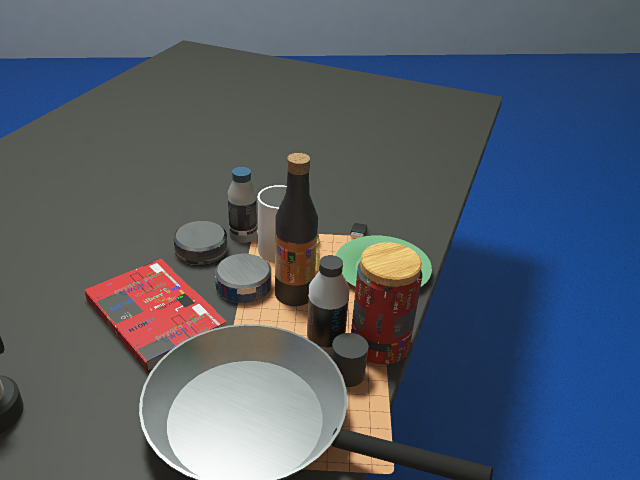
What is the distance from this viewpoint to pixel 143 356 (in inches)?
32.17

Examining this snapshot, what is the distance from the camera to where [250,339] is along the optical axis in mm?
838

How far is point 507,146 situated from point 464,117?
5.041 feet

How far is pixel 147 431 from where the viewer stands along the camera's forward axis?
0.69 metres

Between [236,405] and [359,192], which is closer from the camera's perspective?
[236,405]

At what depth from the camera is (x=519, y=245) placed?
2.31m

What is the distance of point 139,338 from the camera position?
0.84 m

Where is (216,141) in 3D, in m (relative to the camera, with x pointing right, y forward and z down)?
(-0.224, 1.370, -0.213)

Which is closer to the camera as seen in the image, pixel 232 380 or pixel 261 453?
pixel 261 453

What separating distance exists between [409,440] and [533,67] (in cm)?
299.8

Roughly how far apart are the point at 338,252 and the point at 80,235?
43.4cm

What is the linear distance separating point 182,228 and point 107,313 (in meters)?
0.21

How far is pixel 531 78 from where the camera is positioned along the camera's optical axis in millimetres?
3737

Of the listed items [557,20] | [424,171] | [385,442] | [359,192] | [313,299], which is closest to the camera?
[385,442]

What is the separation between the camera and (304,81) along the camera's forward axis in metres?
1.68

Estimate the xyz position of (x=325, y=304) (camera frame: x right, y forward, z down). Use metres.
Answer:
(0.007, 0.810, 0.082)

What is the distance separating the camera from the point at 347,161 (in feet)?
4.34
